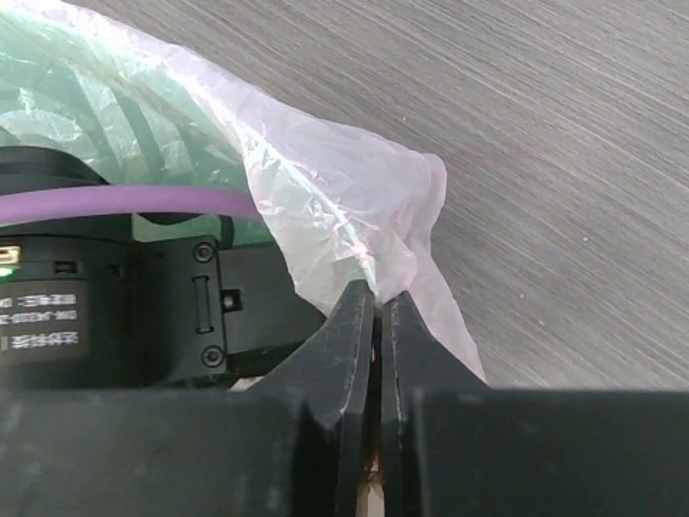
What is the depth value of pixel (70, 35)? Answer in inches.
6.5 in.

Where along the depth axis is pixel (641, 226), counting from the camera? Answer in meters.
0.360 m.

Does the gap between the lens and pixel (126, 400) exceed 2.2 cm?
Yes.

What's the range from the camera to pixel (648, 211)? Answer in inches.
14.2 in.

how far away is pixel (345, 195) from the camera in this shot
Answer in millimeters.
138 mm.

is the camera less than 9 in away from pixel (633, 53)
No.

